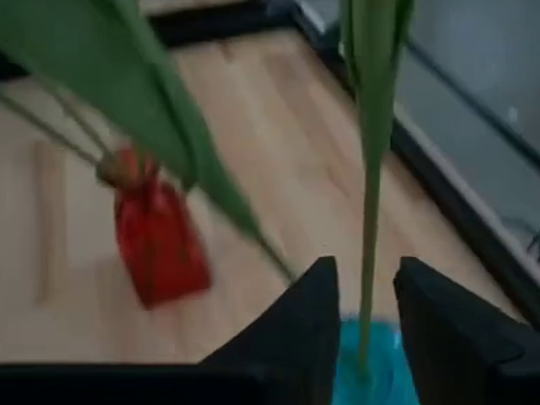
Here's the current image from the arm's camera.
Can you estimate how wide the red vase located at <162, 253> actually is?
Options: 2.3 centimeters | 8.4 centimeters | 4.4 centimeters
4.4 centimeters

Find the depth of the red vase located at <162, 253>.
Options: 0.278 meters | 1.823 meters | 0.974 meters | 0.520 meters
0.278 meters

